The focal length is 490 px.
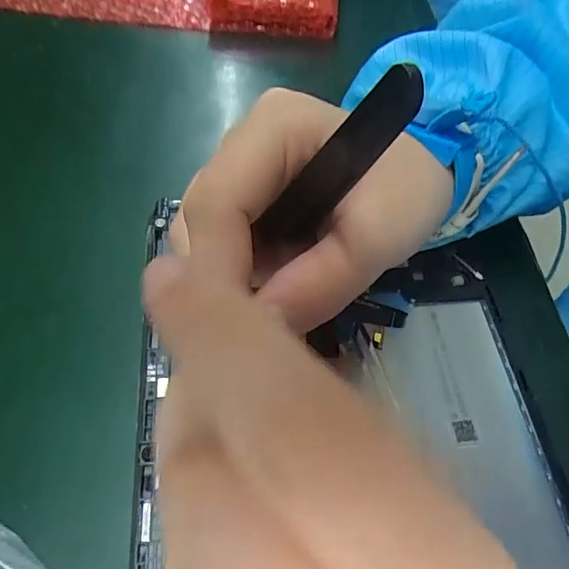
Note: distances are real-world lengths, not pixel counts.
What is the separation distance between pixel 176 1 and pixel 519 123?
0.965ft

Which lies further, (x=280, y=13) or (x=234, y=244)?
(x=280, y=13)

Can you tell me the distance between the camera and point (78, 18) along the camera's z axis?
36.8 centimetres

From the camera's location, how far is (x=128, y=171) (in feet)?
1.147

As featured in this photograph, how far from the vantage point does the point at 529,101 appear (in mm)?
202

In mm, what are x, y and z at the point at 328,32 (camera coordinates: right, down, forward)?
(33, -188, 362)

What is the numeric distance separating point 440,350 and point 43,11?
37.9 cm

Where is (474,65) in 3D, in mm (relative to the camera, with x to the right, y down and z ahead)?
(82, -95, 210)

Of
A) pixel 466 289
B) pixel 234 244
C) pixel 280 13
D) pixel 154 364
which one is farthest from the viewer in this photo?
pixel 280 13

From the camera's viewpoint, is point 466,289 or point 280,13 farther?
point 280,13

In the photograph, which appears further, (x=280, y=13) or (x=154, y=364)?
(x=280, y=13)

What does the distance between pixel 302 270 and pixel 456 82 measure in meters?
0.143

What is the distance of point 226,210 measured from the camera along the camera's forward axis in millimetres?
117

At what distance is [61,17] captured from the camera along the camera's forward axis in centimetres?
35.9

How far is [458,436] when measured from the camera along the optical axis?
7.10 inches

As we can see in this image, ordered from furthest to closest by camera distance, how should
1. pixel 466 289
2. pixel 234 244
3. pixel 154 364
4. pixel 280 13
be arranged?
pixel 280 13, pixel 466 289, pixel 154 364, pixel 234 244

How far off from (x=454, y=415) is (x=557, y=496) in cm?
4.2

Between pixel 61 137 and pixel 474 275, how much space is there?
0.933 ft

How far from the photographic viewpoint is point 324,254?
12.5cm

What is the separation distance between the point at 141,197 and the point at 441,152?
253 mm

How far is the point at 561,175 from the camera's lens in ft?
0.671

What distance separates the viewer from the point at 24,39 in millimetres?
341

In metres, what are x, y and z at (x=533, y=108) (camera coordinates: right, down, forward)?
(0.104, -0.074, 0.202)
